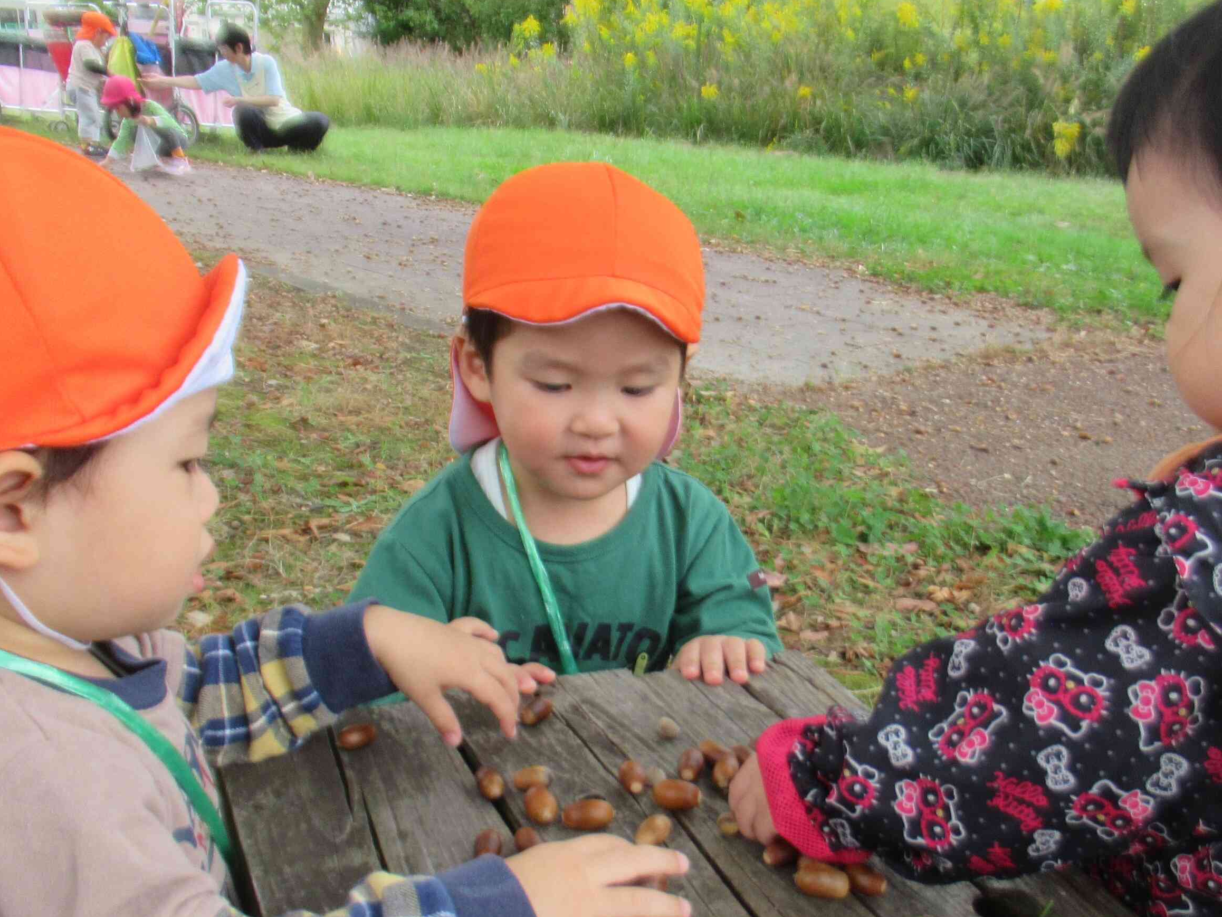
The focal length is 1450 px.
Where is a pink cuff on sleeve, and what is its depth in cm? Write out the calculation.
Position in the image: (788, 794)
Edge pixels: (767, 729), (827, 862)
Apparent size = √((827 - 767)² + (862 - 729)²) = 146 px
Real size ≈ 6.7 cm
Depth = focal length × real size / apparent size = 1450 × 6.7 / 146 = 66.5 cm
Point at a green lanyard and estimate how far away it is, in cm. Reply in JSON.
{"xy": [55, 681], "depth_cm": 58.3}
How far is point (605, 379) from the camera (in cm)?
95.8
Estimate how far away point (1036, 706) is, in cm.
60.2
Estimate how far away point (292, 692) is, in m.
0.759
